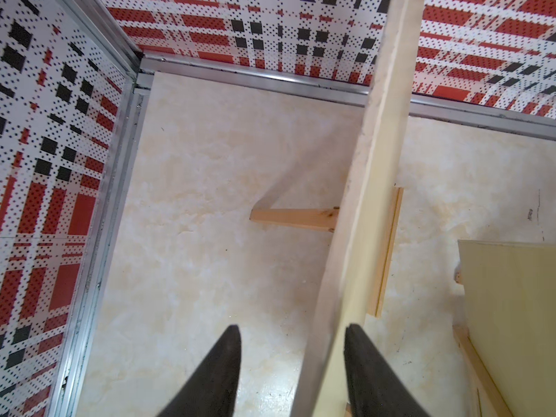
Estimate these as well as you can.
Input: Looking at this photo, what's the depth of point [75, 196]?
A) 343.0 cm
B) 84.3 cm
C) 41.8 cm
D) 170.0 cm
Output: C) 41.8 cm
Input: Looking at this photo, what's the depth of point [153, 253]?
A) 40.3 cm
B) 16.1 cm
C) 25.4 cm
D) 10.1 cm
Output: A) 40.3 cm
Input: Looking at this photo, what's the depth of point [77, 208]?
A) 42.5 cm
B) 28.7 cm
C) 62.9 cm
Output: A) 42.5 cm
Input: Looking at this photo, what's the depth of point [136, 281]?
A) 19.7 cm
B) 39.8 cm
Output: B) 39.8 cm
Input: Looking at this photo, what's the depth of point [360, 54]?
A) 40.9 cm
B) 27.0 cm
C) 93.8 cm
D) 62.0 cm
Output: A) 40.9 cm
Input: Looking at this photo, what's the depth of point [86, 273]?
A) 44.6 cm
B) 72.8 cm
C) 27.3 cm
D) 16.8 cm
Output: A) 44.6 cm
